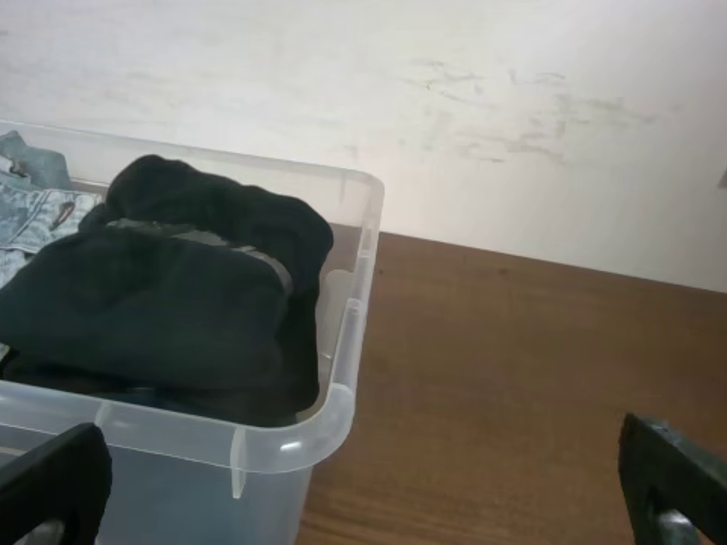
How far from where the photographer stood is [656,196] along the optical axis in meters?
0.586

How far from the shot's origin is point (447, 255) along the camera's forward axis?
1.975ft

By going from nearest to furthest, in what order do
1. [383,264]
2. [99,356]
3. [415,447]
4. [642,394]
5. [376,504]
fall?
[99,356] < [376,504] < [415,447] < [642,394] < [383,264]

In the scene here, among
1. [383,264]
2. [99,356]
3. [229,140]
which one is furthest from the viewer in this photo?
[229,140]

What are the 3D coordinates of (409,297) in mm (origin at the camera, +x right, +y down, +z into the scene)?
(46, 25, 500)

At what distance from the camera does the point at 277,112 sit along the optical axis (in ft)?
1.926

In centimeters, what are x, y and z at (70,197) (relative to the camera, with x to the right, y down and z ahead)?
(-20.8, -5.3, 33.9)

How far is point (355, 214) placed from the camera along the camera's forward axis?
0.387 m

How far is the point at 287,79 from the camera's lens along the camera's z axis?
22.36 inches

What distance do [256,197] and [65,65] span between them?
1.587ft

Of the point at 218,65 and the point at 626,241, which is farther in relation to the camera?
the point at 626,241

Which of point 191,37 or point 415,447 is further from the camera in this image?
point 191,37

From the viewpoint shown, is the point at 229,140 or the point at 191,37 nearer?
the point at 191,37

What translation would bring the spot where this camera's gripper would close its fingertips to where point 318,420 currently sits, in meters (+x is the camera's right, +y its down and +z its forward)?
(-0.010, 0.013, 0.062)

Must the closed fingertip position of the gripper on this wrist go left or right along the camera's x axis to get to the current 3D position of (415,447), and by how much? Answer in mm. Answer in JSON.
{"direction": "right", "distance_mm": 39}

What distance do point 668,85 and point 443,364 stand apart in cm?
39.6

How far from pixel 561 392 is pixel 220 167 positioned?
32.7 cm

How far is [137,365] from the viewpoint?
7.05 inches

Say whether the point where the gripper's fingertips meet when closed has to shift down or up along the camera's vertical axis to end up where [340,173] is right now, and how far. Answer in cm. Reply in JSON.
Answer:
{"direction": "up", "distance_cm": 11.0}

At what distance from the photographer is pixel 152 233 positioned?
0.727ft

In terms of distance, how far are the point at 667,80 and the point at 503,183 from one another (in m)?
0.194

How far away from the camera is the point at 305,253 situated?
0.868ft

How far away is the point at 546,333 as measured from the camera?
1.564 feet

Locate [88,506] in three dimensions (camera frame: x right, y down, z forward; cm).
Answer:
(-4.9, 4.2, 8.5)

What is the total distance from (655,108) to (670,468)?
1.884ft

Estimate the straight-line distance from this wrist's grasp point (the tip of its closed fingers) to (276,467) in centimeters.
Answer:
6.3

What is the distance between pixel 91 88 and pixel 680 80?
0.679 m
